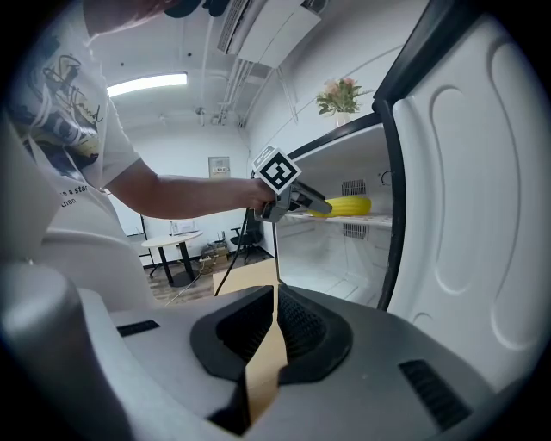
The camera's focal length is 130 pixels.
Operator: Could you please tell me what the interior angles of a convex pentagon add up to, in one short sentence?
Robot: The interior angles of a convex pentagon add up to 540 degrees.
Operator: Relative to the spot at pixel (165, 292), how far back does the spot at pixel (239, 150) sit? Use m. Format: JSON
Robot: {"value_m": 1.30}
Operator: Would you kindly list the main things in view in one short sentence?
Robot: I can see a person holding a gripper, an open fridge with a yellow object inside, flowers, a table, a chair and a ceiling light.
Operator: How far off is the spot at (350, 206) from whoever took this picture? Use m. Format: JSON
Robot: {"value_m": 0.29}
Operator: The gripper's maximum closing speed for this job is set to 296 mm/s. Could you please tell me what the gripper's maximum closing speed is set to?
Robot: 296 mm/s
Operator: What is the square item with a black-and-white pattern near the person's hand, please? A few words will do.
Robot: A printed fiducial marker
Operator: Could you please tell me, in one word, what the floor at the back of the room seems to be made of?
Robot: Wood
